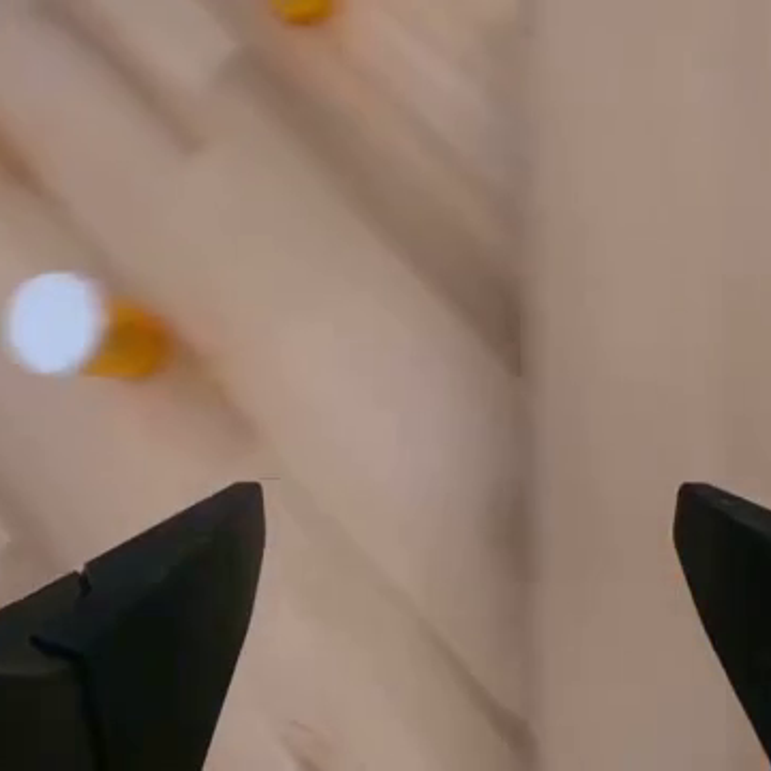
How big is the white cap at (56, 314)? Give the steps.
Physical size ≈ 4.4 cm
Endpoints: (56, 273), (56, 373)
Size in the image = 373 - 273 = 100 px
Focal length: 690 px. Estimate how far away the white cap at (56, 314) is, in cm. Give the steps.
Distance from the camera = focal length · physical size / size in the image = 690 · 4.4 / 100 = 30.4 cm
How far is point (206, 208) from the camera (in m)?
0.363
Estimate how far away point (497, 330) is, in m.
0.329
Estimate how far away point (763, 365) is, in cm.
26.3
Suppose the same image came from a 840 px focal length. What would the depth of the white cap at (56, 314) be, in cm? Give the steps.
Distance from the camera = focal length · physical size / size in the image = 840 · 4.4 / 100 = 37.0 cm
